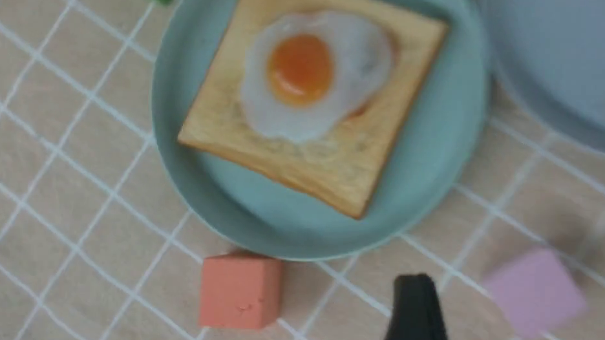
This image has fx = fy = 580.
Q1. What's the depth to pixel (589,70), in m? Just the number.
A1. 0.308

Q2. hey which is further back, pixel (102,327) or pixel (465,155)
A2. pixel (102,327)

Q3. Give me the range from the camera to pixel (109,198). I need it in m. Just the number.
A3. 0.369

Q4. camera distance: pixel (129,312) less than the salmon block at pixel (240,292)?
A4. Nope.

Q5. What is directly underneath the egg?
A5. The egg is on top of a slice of toast.

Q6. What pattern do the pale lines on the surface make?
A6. The pale lines cross each other to form a grid.

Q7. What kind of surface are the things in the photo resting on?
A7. A beige, tile-patterned surface

